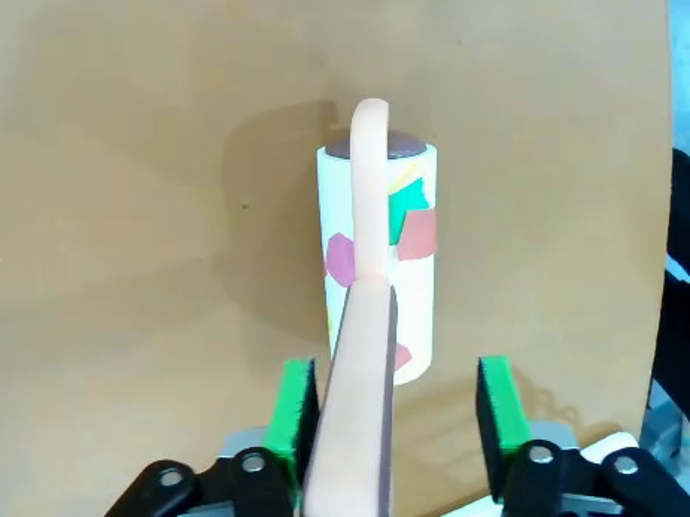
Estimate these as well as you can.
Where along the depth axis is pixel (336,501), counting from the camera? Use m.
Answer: 0.096 m.
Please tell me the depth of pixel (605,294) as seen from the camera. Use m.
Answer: I'd say 0.311 m.
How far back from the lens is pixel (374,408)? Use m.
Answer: Looks like 0.118 m.
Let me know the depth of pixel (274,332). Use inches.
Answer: I'd say 10.0 in.
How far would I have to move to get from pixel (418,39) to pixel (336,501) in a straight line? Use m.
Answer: Best guess: 0.192 m.
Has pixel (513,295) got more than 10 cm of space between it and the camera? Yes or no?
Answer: yes
